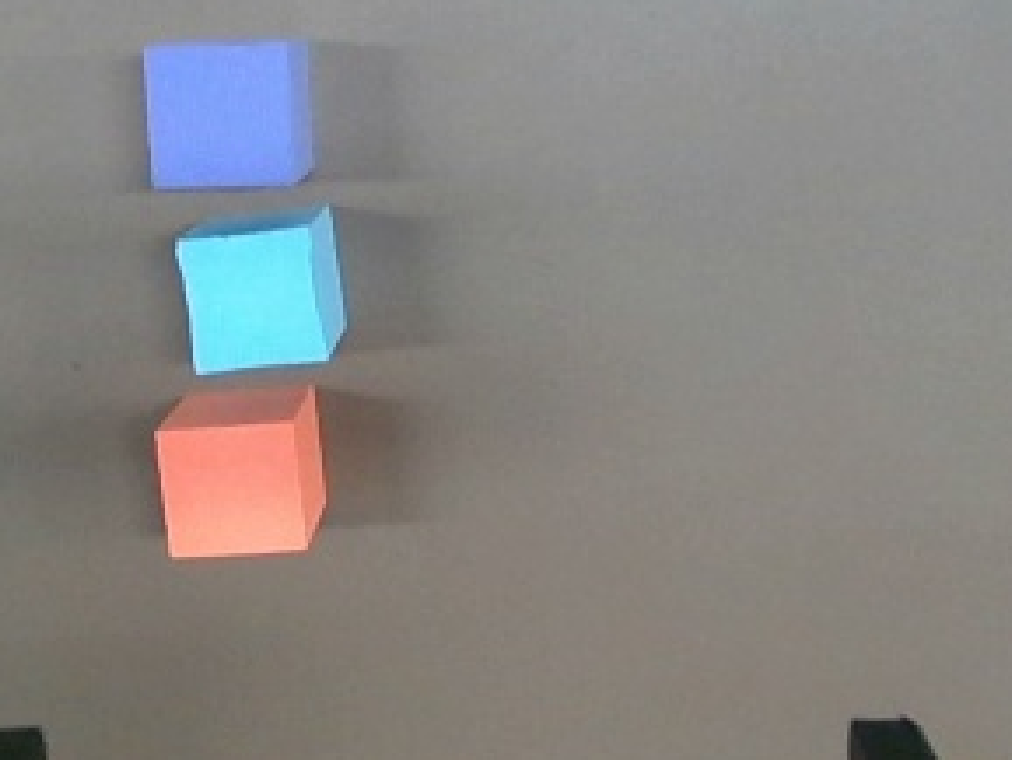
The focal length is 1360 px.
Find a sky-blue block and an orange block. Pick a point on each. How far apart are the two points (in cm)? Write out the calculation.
Sky-blue block: pixel (264, 285), depth ≈ 57.5 cm
Orange block: pixel (239, 450), depth ≈ 59.3 cm
Difference across the image ≈ 7.4 cm
Depth difference = 59.3 - 57.5 = 1.8 cm
Total distance = √(difference across the image² + depth difference²) = √(7.4² + 1.8²) = 7.6 cm
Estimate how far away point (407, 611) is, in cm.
67.1
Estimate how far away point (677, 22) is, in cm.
61.5
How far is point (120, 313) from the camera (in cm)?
64.2
